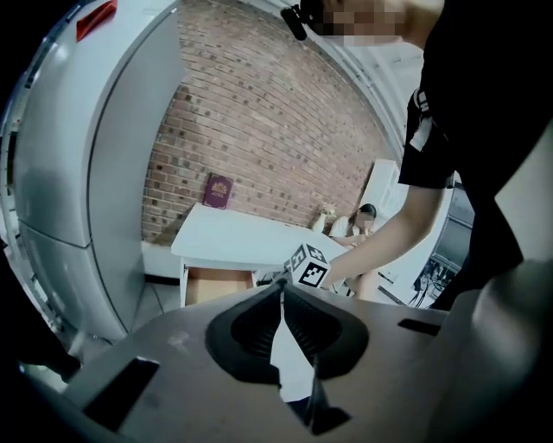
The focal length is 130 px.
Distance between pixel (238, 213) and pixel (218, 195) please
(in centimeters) 19.1 cm
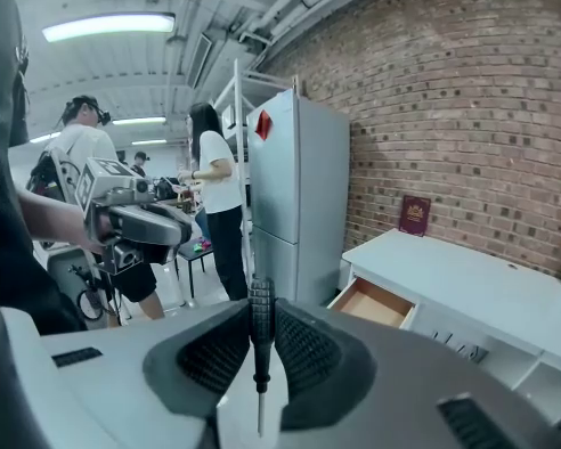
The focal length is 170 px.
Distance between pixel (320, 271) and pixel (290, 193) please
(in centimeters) 64.6 cm
